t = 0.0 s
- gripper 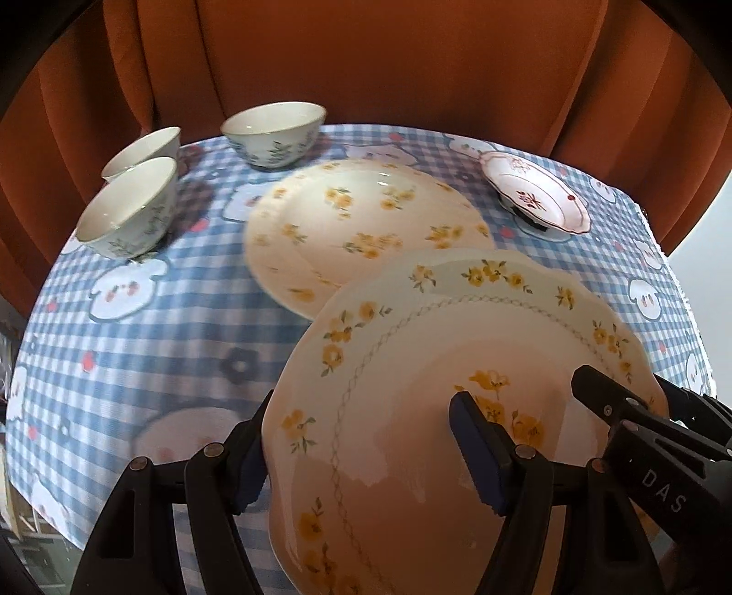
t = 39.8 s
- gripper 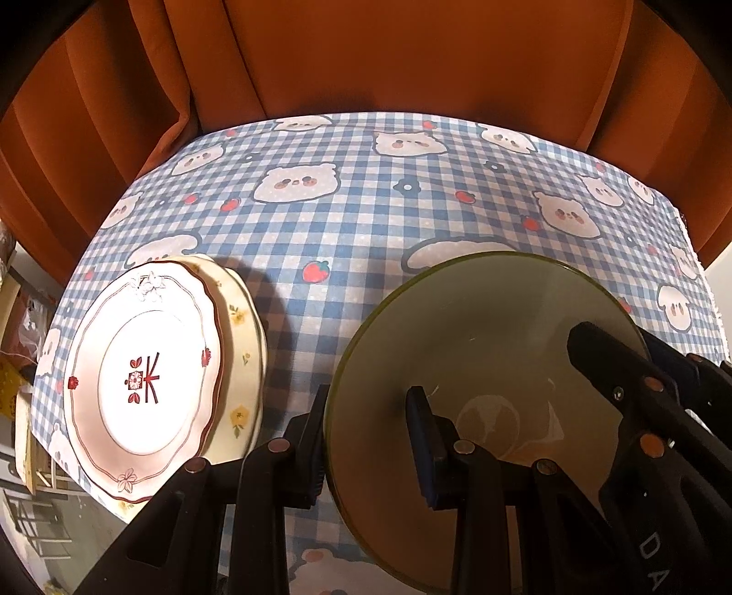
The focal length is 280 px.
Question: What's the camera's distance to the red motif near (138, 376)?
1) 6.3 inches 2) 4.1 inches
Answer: 1

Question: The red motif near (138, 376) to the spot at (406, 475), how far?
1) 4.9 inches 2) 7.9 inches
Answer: 2

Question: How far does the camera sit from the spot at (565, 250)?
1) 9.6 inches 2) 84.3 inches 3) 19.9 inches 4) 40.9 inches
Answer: 1

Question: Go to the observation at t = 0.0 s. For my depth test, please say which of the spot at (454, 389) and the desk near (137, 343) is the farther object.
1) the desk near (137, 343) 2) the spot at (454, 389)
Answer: 1

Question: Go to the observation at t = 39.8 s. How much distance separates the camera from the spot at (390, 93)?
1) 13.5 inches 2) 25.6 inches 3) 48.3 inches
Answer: 1

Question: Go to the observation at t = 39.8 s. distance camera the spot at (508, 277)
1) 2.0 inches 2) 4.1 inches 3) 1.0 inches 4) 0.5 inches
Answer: 2

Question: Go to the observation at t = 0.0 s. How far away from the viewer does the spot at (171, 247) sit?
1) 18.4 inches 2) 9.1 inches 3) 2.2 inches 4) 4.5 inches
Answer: 2

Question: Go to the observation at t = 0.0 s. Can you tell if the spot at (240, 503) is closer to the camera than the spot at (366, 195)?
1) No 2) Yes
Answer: 2

